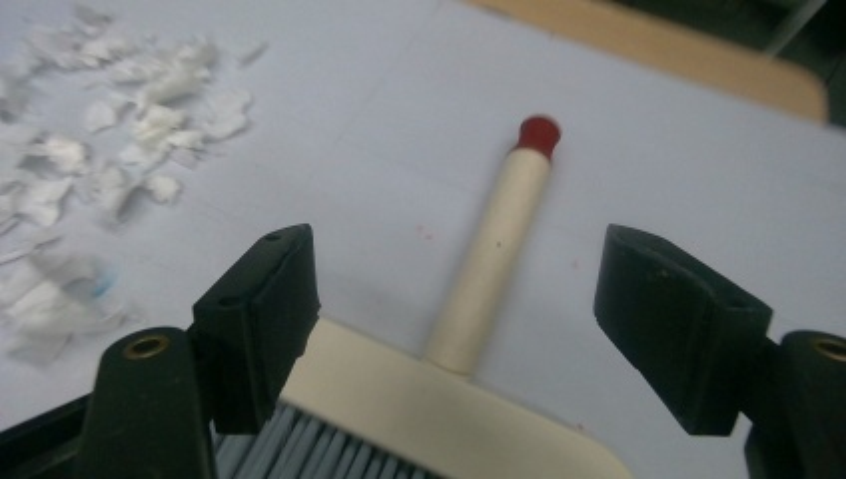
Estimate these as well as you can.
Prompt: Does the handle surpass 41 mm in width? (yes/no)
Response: no

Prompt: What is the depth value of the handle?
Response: 185 mm

